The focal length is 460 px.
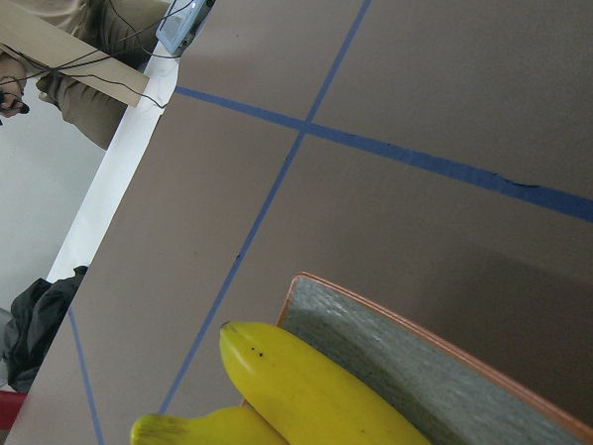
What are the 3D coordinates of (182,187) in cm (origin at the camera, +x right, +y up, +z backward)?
(-14.4, 4.4, -58.5)

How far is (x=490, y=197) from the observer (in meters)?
0.259

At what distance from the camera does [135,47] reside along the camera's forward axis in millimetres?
1410

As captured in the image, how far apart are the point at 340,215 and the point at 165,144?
424 millimetres

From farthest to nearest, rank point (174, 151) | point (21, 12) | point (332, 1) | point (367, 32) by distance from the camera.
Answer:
point (21, 12) → point (174, 151) → point (332, 1) → point (367, 32)

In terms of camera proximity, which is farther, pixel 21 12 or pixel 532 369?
pixel 21 12

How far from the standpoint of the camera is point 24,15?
1108mm

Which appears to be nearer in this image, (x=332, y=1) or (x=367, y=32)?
(x=367, y=32)

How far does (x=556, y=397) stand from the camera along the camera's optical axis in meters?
0.203

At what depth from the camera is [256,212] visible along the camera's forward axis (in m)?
0.437

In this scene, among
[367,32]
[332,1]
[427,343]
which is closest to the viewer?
[427,343]

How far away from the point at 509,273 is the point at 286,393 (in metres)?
0.129

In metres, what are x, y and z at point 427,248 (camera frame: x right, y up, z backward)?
(0.080, -0.016, -0.279)

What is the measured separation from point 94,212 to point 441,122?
1.141 metres

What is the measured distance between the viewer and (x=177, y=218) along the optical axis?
1.858 ft

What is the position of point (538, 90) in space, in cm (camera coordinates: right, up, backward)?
(13.7, 7.5, -25.8)

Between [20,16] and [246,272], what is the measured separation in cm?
107.0

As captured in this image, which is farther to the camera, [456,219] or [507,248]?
[456,219]

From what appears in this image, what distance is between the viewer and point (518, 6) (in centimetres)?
28.8

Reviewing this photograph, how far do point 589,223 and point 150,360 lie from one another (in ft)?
1.434

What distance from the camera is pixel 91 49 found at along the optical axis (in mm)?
1200

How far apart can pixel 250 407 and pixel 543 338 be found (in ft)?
0.474

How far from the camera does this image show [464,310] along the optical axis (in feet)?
0.817
